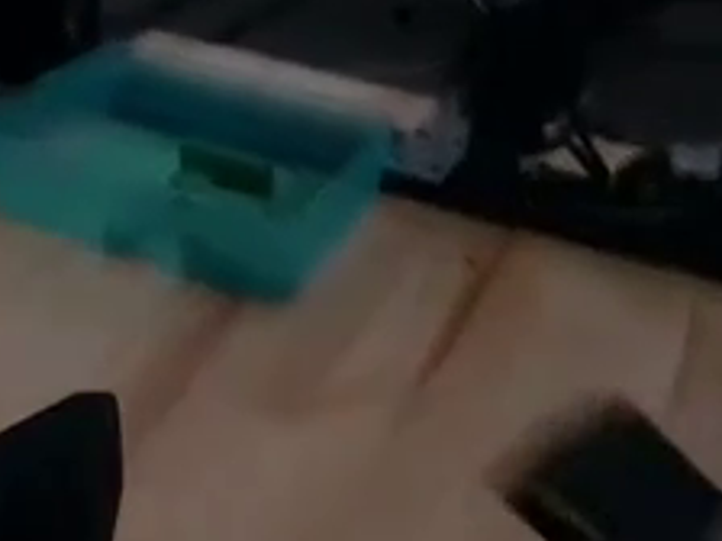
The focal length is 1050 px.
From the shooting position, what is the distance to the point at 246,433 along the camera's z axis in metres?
0.57

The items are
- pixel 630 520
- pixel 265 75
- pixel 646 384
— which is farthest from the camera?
pixel 265 75

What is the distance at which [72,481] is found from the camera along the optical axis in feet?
0.30

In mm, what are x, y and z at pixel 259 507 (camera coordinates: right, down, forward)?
(-51, 120, 529)

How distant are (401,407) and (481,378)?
0.190 feet

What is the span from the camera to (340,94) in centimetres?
90.8

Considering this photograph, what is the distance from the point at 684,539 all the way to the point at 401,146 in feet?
2.08

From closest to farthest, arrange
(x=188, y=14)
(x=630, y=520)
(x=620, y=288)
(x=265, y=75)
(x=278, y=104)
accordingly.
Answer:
(x=630, y=520) → (x=620, y=288) → (x=278, y=104) → (x=265, y=75) → (x=188, y=14)

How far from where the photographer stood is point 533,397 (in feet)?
2.03

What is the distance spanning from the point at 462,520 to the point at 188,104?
0.44 meters

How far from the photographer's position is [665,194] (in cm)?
80.2

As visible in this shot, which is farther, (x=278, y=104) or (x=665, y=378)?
(x=278, y=104)

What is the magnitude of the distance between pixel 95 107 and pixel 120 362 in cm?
29.5

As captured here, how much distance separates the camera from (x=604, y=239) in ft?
2.52

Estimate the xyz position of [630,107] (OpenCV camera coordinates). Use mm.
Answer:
(759, -458, 2928)

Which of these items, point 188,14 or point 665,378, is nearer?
point 665,378

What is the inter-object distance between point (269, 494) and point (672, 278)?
35.9 cm

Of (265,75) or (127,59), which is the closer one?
(127,59)

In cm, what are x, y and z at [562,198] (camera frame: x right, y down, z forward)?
(15.3, -5.5, 79.1)

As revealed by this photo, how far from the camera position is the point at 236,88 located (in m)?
0.82

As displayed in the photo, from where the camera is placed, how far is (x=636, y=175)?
0.83 m

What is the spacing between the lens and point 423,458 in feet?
1.87

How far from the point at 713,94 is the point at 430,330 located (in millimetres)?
2575
